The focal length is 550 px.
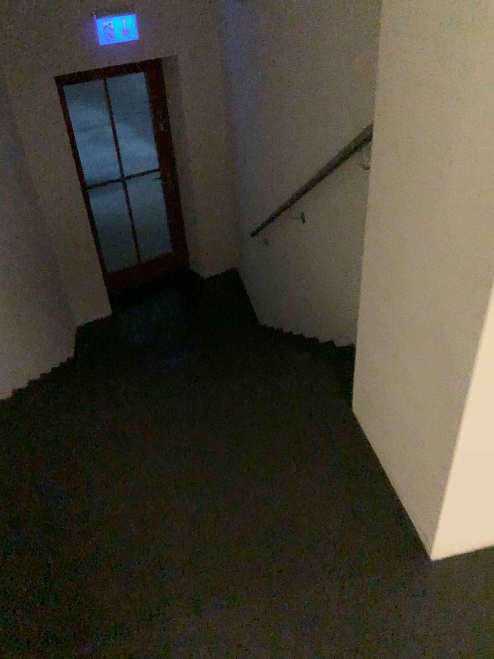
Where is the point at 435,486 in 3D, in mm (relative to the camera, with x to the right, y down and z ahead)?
(467, 406, 1354)

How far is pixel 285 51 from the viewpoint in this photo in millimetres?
2721

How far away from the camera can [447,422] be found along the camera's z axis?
1.21m

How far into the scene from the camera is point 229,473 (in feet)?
5.58

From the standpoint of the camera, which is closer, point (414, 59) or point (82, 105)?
point (414, 59)

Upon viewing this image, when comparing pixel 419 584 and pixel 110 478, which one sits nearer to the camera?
pixel 419 584

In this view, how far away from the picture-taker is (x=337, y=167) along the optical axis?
7.59 feet

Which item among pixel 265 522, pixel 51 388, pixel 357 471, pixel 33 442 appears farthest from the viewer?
pixel 51 388

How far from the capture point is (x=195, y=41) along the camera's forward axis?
4488 millimetres

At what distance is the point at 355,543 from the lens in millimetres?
1486

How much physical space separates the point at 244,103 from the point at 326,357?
2194mm

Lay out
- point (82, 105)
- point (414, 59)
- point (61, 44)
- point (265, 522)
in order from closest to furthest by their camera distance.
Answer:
point (414, 59) < point (265, 522) < point (61, 44) < point (82, 105)

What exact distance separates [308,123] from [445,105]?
1641mm

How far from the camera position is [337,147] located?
7.43ft

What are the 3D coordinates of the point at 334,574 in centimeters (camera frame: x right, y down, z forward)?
(23, 65, 142)

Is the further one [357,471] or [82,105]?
[82,105]

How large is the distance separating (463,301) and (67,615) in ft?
3.93

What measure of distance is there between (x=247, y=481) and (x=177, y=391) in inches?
20.3

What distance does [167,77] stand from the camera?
453 cm

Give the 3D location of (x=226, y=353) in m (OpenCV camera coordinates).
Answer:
(-0.11, 0.17, 3.13)

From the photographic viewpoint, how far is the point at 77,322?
4863mm

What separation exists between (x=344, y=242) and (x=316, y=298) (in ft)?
2.07

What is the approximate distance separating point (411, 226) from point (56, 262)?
3911mm
